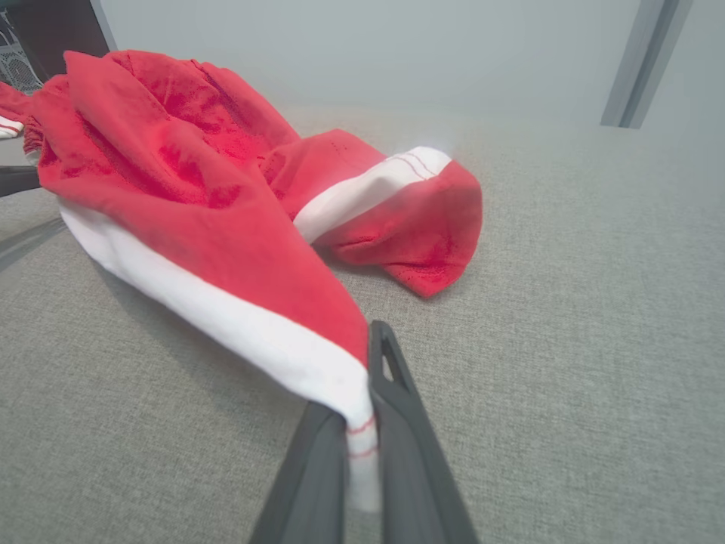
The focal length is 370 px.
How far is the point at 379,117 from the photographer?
1.267 ft

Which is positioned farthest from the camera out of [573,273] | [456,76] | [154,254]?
[456,76]

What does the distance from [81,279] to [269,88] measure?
66.3cm

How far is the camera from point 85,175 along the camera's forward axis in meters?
0.195

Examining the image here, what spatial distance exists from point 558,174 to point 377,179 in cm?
17.6

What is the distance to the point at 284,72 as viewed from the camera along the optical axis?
28.96 inches

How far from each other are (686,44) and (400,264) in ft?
2.195

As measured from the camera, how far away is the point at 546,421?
13.8cm

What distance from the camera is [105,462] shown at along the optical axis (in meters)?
0.137

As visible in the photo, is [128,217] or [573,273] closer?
[128,217]

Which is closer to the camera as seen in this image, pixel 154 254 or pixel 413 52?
pixel 154 254

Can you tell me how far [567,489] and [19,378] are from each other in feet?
0.779

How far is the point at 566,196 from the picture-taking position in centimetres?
25.0

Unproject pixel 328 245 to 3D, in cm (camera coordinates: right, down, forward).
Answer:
(-1.8, -1.3, 19.6)

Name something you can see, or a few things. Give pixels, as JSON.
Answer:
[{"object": "garment", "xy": [193, 181]}]

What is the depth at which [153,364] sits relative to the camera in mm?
164

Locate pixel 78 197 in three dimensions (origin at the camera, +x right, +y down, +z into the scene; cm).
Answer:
(-13.1, -3.4, 17.1)

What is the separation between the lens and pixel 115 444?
141 millimetres
